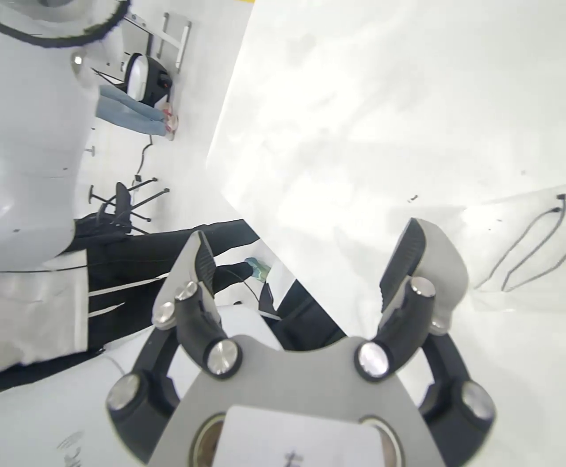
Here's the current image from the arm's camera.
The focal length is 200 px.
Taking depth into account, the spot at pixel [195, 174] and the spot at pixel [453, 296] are 87.1 inches apart.
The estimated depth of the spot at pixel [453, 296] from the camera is 2.9 inches.
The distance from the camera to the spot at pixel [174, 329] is 3.0 inches.
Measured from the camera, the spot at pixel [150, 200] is 93.9 inches away.
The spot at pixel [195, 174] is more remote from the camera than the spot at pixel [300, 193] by 63.4 inches.
